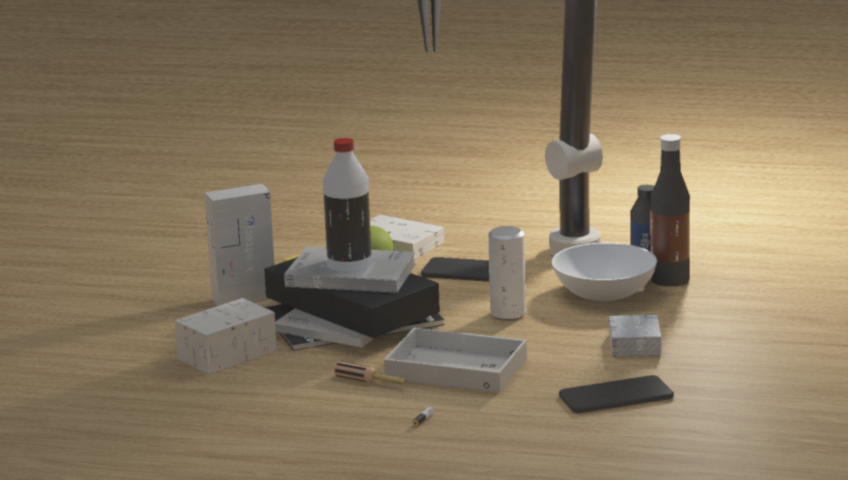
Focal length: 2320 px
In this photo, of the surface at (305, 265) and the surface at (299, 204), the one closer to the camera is the surface at (305, 265).
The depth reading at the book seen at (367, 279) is 3.4 m.
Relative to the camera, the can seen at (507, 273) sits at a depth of 3.4 m.
